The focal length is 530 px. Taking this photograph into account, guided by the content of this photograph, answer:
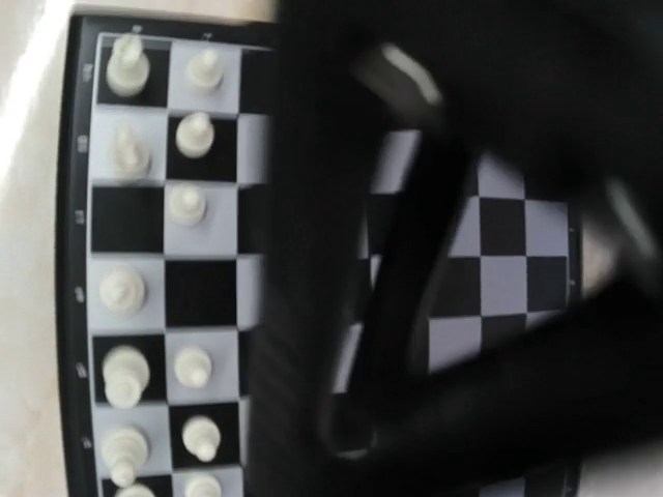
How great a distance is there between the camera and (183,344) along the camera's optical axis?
0.222 metres

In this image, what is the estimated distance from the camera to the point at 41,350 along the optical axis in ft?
0.710

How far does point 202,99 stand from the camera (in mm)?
226

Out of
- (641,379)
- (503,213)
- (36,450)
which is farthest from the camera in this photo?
(503,213)

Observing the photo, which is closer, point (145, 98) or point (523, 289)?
point (145, 98)

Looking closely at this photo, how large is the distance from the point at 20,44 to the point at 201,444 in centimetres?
19.9

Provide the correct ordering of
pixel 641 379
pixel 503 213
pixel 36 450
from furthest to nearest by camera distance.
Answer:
pixel 503 213
pixel 36 450
pixel 641 379

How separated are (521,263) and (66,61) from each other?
0.249 m

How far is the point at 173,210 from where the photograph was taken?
21.8cm

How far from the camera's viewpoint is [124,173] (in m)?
0.213

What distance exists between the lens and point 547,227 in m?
0.289

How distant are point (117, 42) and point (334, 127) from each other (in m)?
0.183

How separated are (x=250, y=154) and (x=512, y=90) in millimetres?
205

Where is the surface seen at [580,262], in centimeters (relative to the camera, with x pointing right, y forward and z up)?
(15.2, 29.7, -0.8)

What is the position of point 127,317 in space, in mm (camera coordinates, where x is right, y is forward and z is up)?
(-84, 215, -29)

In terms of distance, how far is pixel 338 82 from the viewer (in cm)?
4.4

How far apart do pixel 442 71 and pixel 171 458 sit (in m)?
0.223

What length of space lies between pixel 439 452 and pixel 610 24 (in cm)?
5.1

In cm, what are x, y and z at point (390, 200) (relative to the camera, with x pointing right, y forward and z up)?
(3.1, 25.6, 2.4)

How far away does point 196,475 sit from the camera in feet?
0.728

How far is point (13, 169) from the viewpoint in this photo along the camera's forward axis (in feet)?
0.701

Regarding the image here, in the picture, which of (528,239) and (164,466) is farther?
(528,239)

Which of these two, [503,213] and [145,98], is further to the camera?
[503,213]
